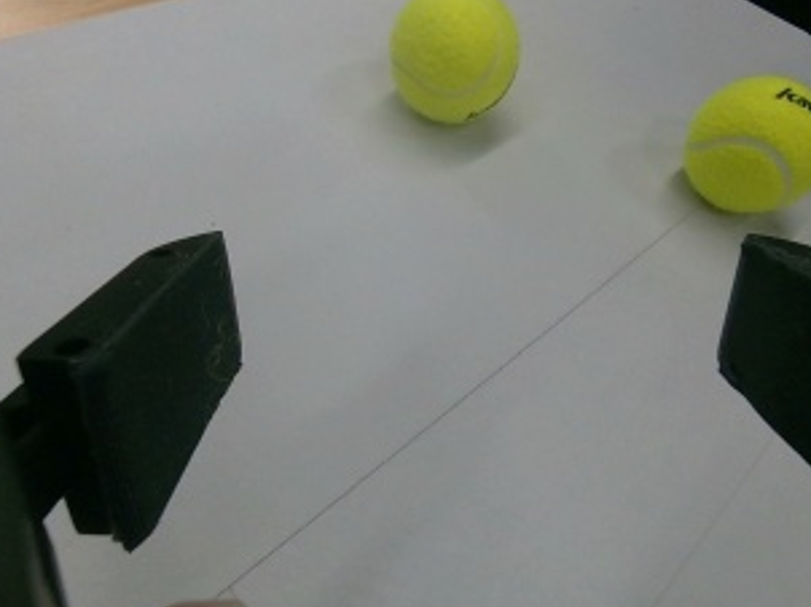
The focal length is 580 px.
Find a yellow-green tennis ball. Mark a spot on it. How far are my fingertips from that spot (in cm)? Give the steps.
Where the fingertips would meet: pixel (468, 288), depth ≈ 10.8 cm
Yellow-green tennis ball: pixel (761, 132), depth ≈ 26.4 cm
Forward = object depth − fingertip depth = 26.4 − 10.8 = 15.6 cm
Right of the fingertips ≈ 14.0 cm
Down from the fingertips ≈ -7.8 cm
Total distance = √(forward² + right² + down²) = √(15.6² + 14.0² + (-7.8)²) = 22.4 cm
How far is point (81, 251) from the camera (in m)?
0.227
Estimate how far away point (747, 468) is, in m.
0.220
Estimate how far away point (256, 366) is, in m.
0.209
